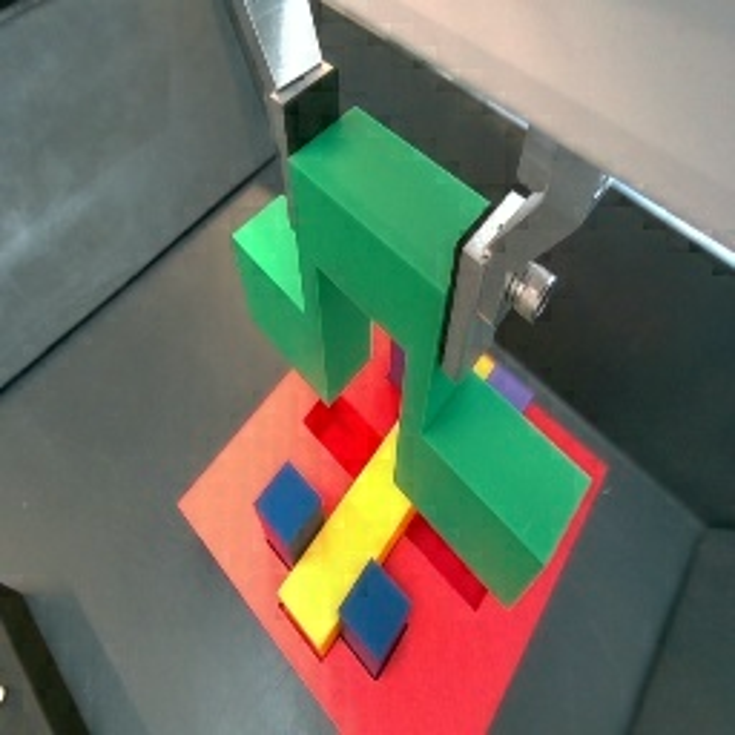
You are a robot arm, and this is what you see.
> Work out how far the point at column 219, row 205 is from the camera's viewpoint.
It's roughly 53.0 cm from the lens.
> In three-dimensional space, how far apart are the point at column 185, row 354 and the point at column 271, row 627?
Approximately 23.5 cm.
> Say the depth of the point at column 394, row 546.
That's 31.5 cm.
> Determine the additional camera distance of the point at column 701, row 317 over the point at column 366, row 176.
The point at column 701, row 317 is 16.0 cm farther back.
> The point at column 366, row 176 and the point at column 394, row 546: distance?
~22.5 cm
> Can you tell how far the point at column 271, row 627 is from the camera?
Roughly 29.3 cm.
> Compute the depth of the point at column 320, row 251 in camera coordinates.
That's 15.5 cm.
